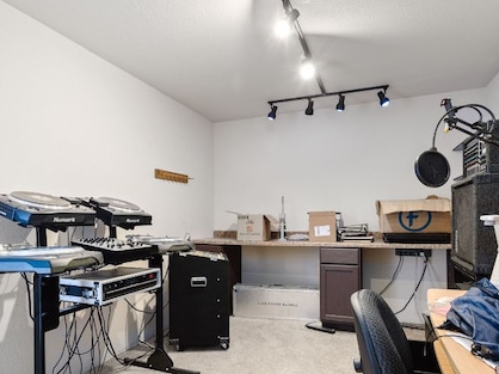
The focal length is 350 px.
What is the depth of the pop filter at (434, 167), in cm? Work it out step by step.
Edge pixels: (433, 147), (433, 188)
Physical span: about 22.9 cm
Span in the image = 188 - 147 = 41 px
Depth = focal length * physical span / span in the image = 350 * 22.9 / 41 = 195.5 cm
